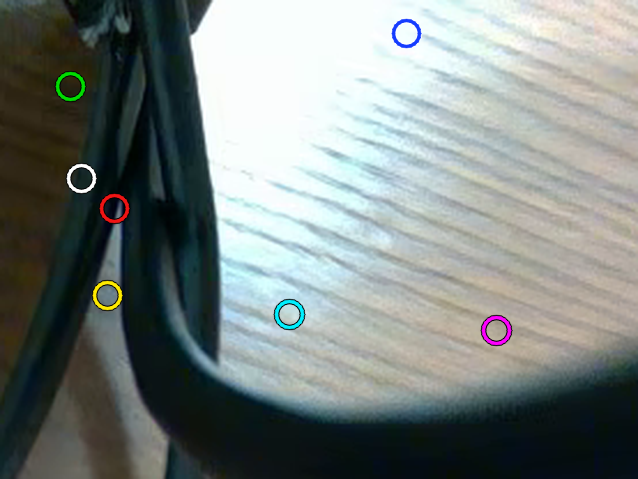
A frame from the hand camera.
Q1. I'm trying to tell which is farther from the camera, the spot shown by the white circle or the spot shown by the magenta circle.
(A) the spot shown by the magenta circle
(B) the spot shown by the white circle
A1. A

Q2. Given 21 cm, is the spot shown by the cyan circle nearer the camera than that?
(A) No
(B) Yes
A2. B

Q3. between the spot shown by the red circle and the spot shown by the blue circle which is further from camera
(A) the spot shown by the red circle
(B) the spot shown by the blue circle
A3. B

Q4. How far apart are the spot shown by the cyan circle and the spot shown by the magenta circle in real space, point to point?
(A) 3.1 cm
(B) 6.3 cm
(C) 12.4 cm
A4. A

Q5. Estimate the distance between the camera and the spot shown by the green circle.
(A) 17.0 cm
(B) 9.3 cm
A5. B

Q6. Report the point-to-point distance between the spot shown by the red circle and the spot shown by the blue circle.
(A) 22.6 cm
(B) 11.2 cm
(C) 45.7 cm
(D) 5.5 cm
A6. D

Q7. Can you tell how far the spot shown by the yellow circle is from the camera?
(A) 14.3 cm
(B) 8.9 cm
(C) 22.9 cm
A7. B

